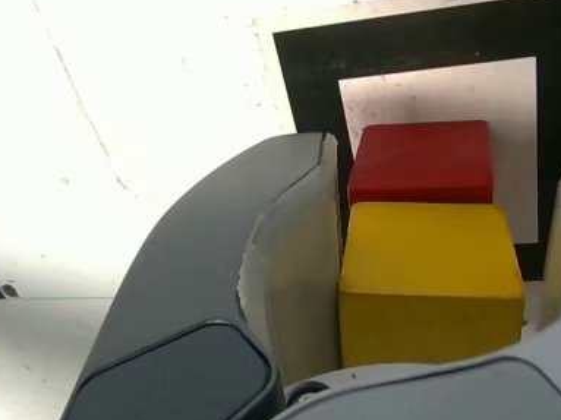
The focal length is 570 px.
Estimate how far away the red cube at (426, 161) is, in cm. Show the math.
True span ≈ 3.9 cm
Opposite edges: (355, 161), (491, 161)
Span in the image = 491 − 355 = 136 px
Depth = focal length × true span ÷ span in the image = 570 × 3.9 ÷ 136 = 16.3 cm
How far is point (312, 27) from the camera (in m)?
0.178
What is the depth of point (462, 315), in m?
0.121
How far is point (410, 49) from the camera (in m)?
0.176
